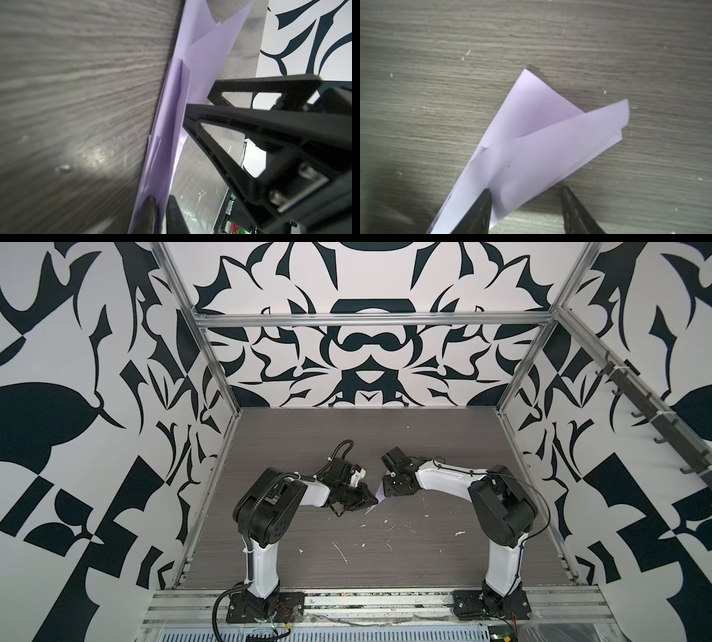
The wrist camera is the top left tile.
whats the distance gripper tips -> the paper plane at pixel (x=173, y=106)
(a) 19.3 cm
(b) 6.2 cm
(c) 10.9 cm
(b)
